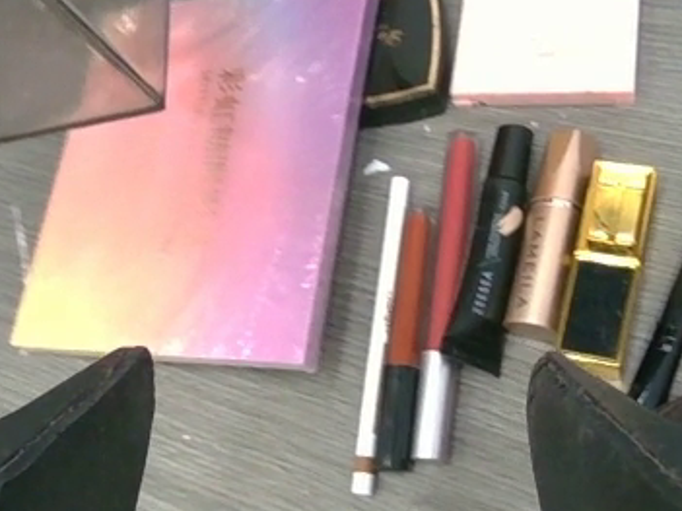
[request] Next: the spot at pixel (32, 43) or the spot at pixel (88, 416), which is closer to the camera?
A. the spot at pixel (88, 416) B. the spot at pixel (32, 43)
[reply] A
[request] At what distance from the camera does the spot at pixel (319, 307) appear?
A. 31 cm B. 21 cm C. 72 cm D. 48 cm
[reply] A
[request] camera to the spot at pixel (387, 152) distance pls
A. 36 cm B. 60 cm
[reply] A
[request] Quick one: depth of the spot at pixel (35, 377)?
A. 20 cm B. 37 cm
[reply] B
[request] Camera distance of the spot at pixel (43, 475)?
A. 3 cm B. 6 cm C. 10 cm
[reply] C
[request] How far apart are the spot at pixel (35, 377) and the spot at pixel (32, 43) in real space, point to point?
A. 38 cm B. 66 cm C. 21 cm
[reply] C
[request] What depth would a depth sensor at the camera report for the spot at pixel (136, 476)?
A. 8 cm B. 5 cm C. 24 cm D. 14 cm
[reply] D
